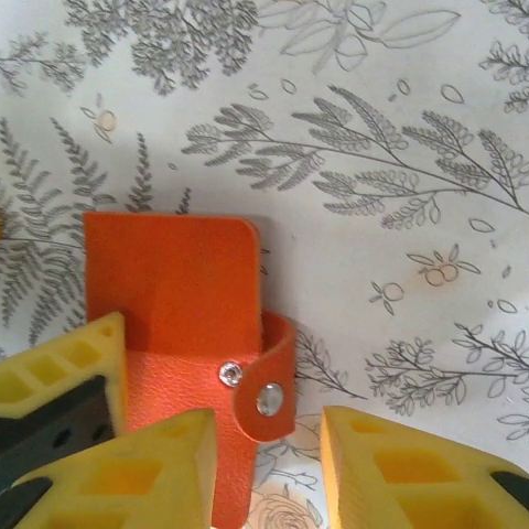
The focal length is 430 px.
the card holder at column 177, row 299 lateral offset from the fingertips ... left: 30 mm
